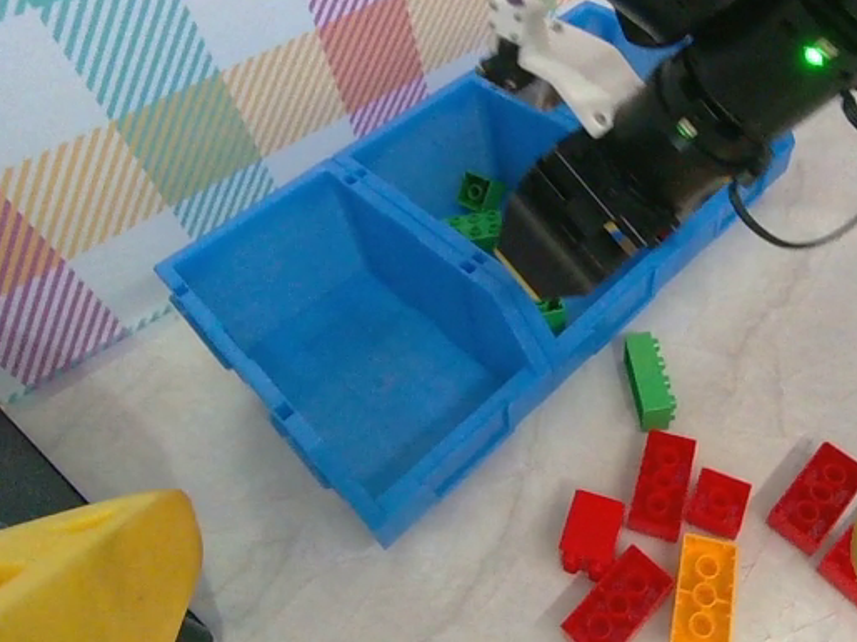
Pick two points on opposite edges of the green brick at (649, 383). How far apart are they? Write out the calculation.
True size ≈ 7.0 cm
Opposite edges: (635, 333), (662, 429)
Size in pixels = sqrt((662 - 635)^2 + (429 - 333)^2) = 100 px
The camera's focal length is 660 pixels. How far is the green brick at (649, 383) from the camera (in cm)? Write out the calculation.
Depth = focal length * true size / size in pixels = 660 * 7.0 / 100 = 46.2 cm
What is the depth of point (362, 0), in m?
0.561
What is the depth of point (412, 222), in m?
0.458
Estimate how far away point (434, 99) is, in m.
0.550
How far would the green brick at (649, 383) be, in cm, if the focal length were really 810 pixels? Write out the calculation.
Depth = focal length * true size / size in pixels = 810 * 7.0 / 100 = 56.7 cm
